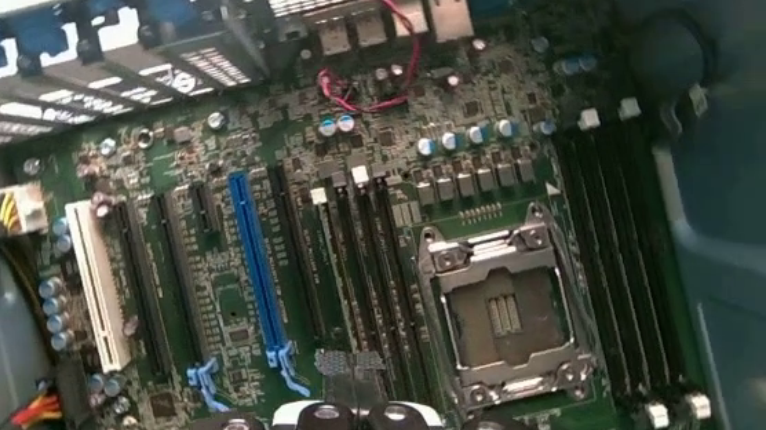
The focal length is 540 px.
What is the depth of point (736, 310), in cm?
24.1
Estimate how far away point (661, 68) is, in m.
0.252
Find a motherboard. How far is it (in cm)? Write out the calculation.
Pixel: (452, 250)
Endpoints: (52, 340), (664, 218)
Size in the image = sqrt((664 - 52)**2 + (340 - 218)**2) = 624 px
Actual size ~ 31.8 cm
Distance from the camera = focal length * actual size / size in the image = 540 * 31.8 / 624 = 27.5 cm
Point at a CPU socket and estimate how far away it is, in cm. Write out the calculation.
Pixel: (507, 309)
Endpoints: (488, 233), (526, 397)
Size in the image = sqrt((526 - 488)**2 + (397 - 233)**2) = 168 px
Actual size ~ 8.5 cm
Distance from the camera = focal length * actual size / size in the image = 540 * 8.5 / 168 = 27.3 cm
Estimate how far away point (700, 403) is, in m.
0.256
